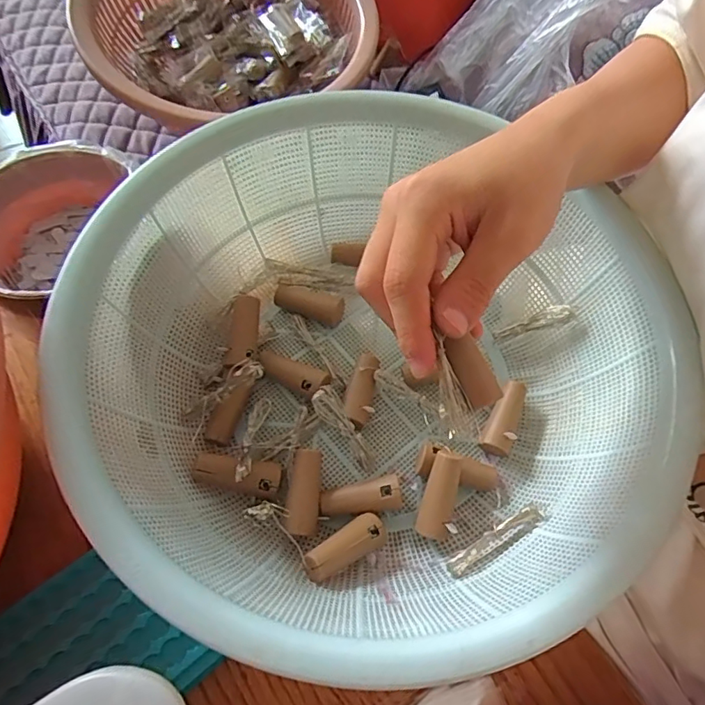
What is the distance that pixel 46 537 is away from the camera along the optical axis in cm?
33.2

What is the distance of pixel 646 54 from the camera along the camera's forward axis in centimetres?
28.7

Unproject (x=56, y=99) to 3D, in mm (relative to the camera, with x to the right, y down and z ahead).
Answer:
(-352, -302, 636)

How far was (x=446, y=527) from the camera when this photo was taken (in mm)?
305

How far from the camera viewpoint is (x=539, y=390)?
1.188 feet

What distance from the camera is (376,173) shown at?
383 millimetres

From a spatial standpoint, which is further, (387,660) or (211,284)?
(211,284)

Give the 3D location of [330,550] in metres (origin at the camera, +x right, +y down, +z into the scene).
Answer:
(-0.011, 0.109, 0.287)

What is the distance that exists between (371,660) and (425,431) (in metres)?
0.168

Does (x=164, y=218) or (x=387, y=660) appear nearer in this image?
(x=387, y=660)

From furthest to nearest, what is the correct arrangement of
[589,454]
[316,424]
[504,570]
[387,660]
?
1. [316,424]
2. [589,454]
3. [504,570]
4. [387,660]

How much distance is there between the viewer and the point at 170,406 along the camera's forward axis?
0.332 meters

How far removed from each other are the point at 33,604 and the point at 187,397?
0.136m

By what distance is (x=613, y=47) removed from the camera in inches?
18.73

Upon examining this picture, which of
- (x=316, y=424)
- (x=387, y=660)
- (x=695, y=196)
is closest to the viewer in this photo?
(x=387, y=660)

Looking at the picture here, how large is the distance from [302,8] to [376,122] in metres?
0.294

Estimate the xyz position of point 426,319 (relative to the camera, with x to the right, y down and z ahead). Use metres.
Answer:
(0.029, -0.013, 0.200)

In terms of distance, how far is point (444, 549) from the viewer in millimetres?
305

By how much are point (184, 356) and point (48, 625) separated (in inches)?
6.46

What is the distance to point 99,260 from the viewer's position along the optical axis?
288 millimetres

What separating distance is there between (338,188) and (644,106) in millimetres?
204

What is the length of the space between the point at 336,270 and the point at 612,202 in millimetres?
194

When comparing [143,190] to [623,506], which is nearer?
[623,506]
